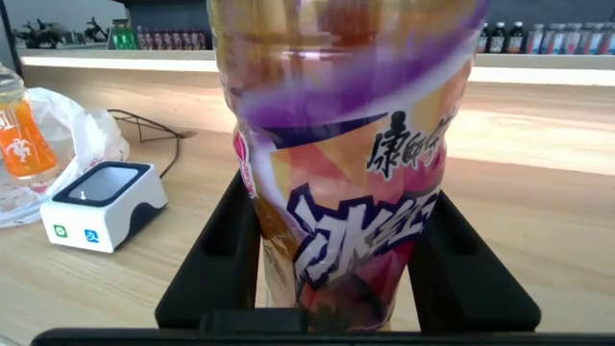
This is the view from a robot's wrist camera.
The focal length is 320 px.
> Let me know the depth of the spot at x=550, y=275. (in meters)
0.304 m
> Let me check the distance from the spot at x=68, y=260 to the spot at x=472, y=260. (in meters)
0.433 m
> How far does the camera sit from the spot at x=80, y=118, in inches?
20.6 in
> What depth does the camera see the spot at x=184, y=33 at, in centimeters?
183.8 cm
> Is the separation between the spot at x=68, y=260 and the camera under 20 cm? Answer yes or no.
No
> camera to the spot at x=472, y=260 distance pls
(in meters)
0.076 m
